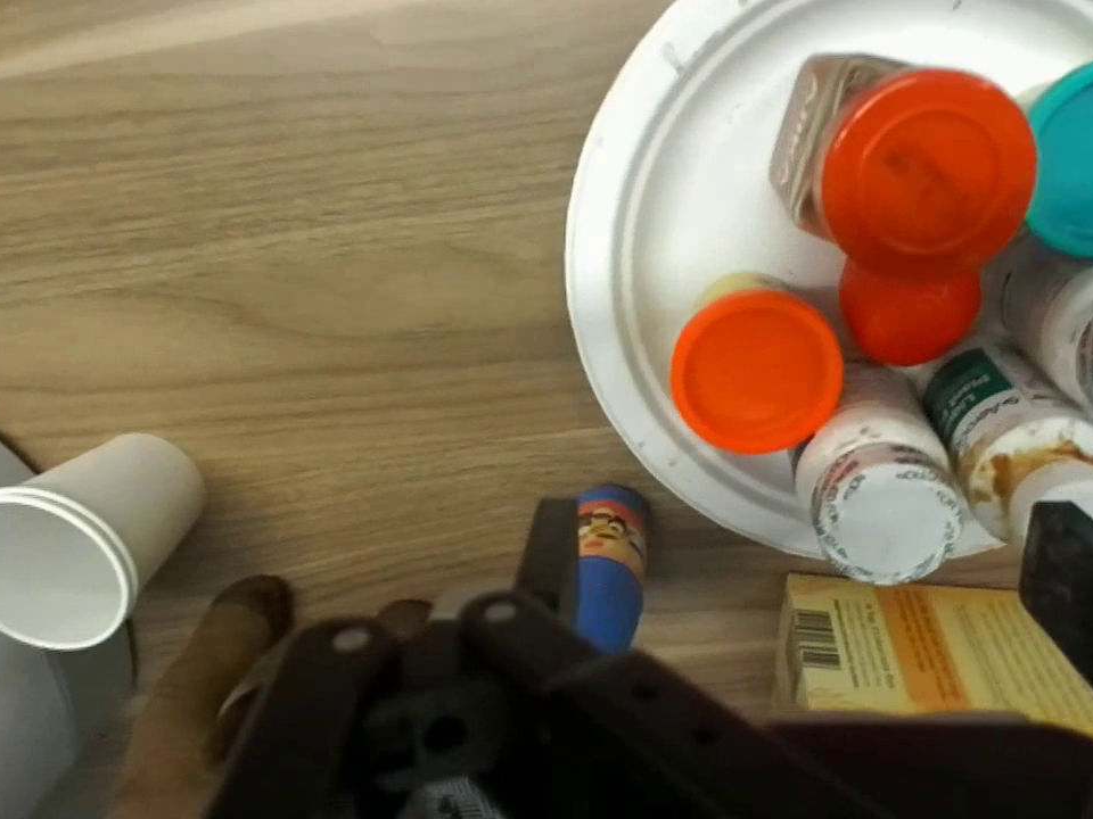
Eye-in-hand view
(1) how wide the red cap @ [929, 166] is in cm? Tell me briefly.
Solution: Somewhere near 4.3 cm.
(2) Let me know the depth of the red cap @ [929, 166]. [cm] Tell me briefly.
Solution: The red cap @ [929, 166] sits about 16.9 cm away.
